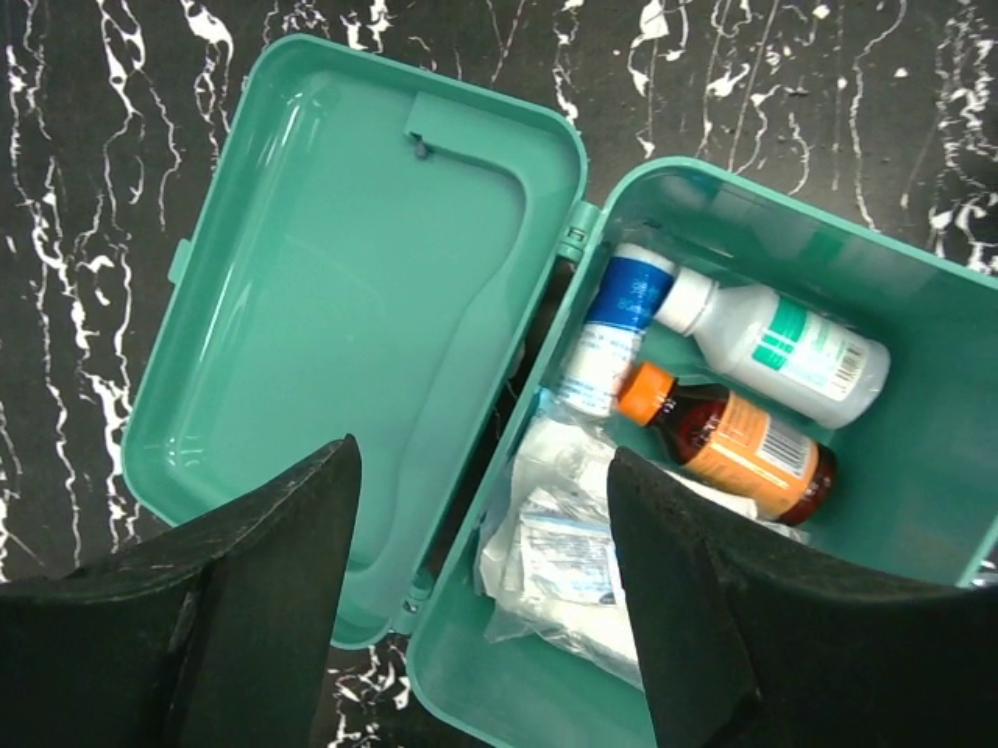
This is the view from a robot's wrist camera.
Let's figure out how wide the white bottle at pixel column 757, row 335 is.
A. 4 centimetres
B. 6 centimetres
A
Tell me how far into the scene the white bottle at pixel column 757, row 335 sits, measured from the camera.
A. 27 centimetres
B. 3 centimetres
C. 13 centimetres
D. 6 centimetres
A
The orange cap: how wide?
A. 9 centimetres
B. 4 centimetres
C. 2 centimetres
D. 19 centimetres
C
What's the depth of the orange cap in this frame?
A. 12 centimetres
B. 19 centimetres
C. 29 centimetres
C
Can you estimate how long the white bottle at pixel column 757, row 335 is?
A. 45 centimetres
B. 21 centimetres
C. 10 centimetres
C
